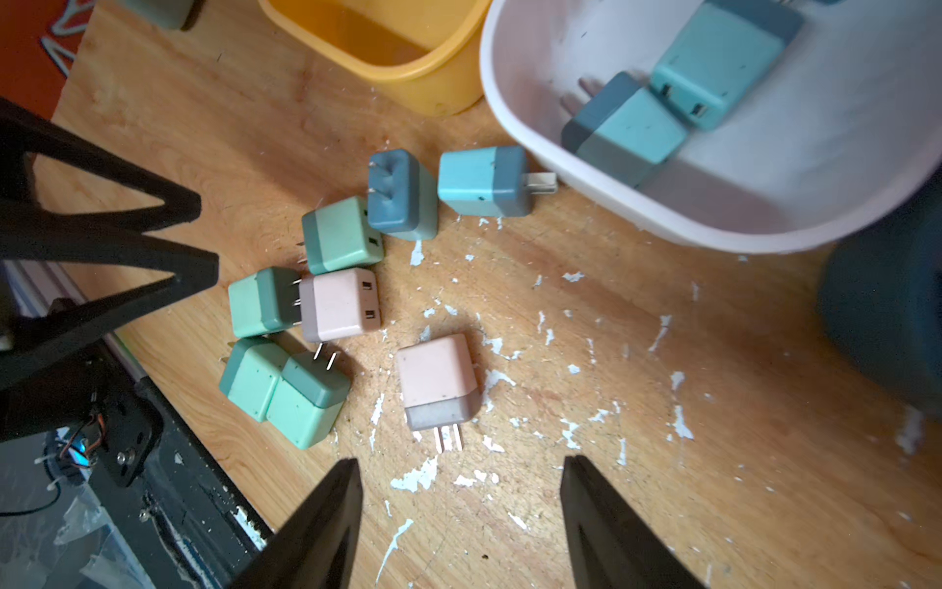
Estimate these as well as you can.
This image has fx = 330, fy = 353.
the teal plug at pixel (312, 389) left/right from fingers: Left 10 cm
viewer distance to the teal plug at pixel (312, 389): 22 cm
